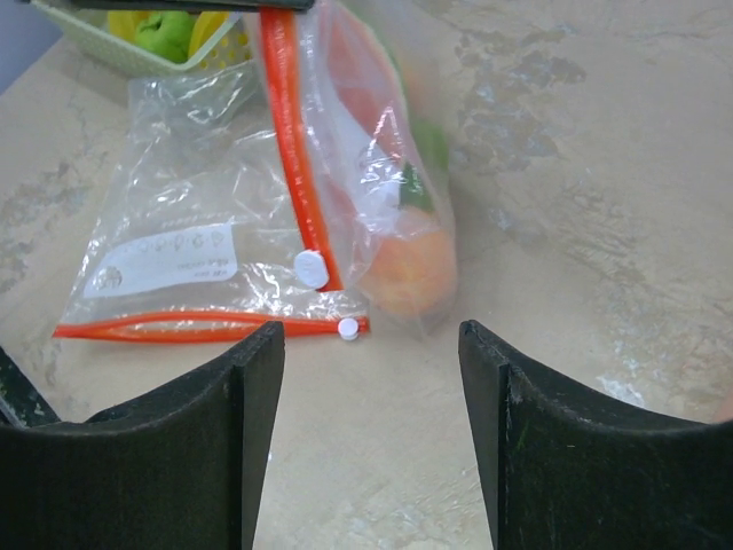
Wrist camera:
the orange zip strip @ column 118, row 329 lateral side ... Left
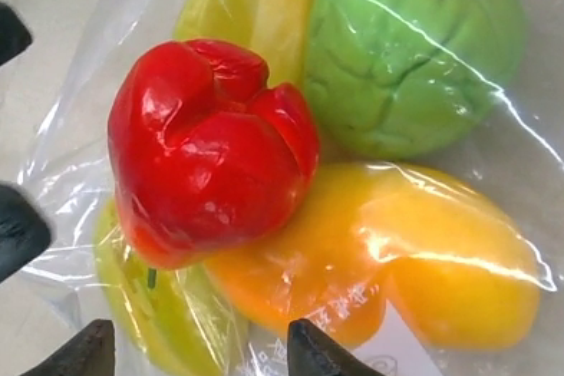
the green fruit @ column 416, row 33 lateral side ... Right
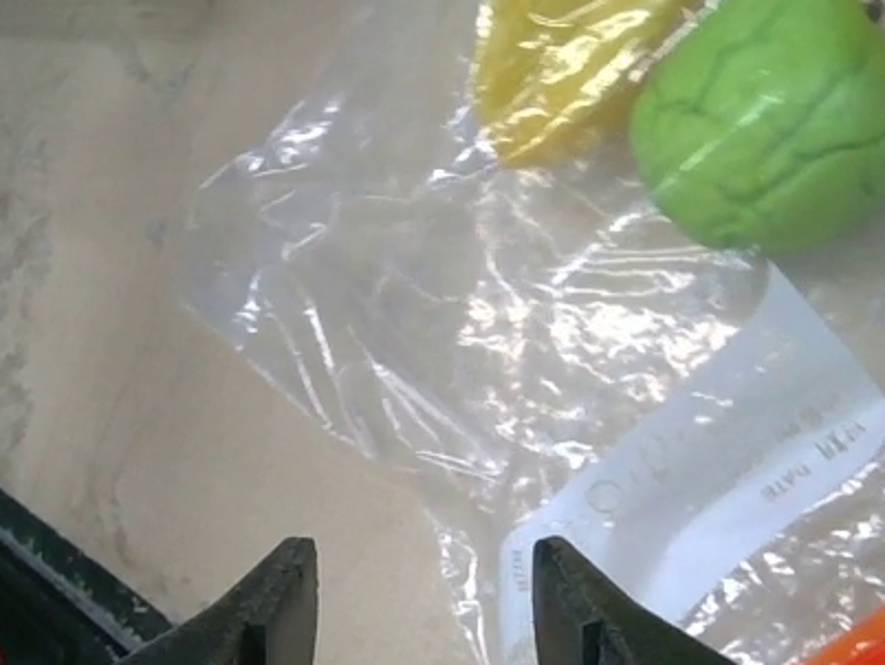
the green food lateral side ... Right
